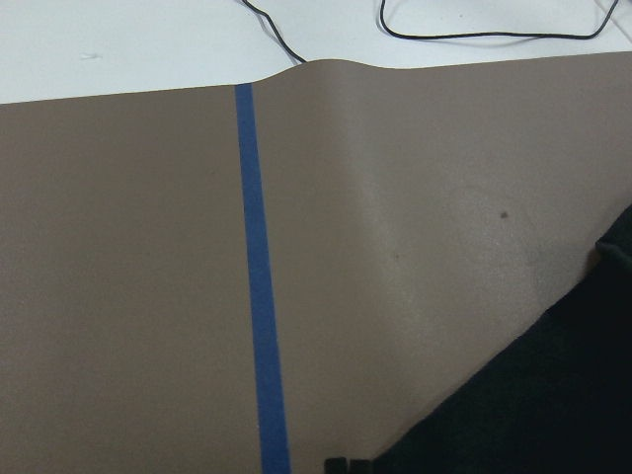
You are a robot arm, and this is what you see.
In this picture, how far from the camera is point (256, 160)? (Unit: m) -> 0.245 m
Let me check the distance from point (49, 344) to point (375, 167). (Unit: m) -> 0.172 m
Does point (579, 78) appear closer to the camera than point (174, 206) in this picture? Answer yes or no. -> No
how far away is point (92, 192) from the camera in this shot
(Unit: m) -> 0.234 m
Which sits further from the lens, point (271, 186) or point (49, 344)? -> Point (271, 186)
I want to know how far point (271, 186) is from point (92, 192). (Unit: m) -> 0.091 m
